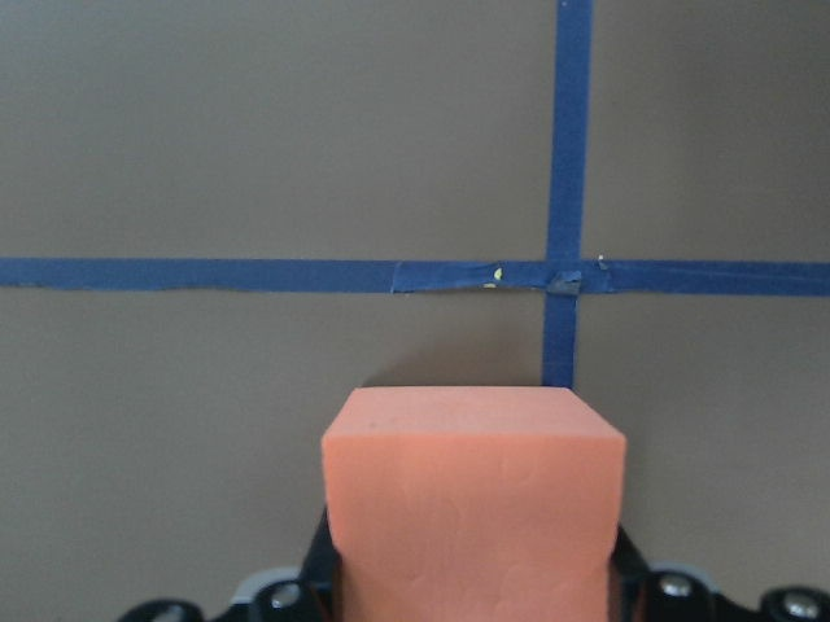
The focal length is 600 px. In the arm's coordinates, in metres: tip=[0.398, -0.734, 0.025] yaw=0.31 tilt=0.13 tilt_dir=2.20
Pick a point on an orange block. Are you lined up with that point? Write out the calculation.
Orange block: pixel (474, 498)
Going straight down, the gripper lands at: (462, 529)
Offset right in the image: about 0.001 m
Offset up in the image: about 0.017 m
Image right, in the arm's axes = (cos(yaw), sin(yaw)) = (cos(0.31), sin(0.31)) = (0.952, 0.305)
Image up, in the arm's axes = (-sin(yaw), cos(yaw)) = (-0.305, 0.952)
Move = offset right * image right + offset up * image up = 0.001 * (0.952, 0.305) + 0.017 * (-0.305, 0.952) = (-0.004, 0.016) m
New position = tip + move = (0.398, -0.734) + (-0.004, 0.016) = (0.394, -0.718) m
Length of the move = sqrt((-0.004)^2 + 0.016^2) = 0.016 m
Lined up (within 0.02 m)? 0.016 < 0.02, so yes
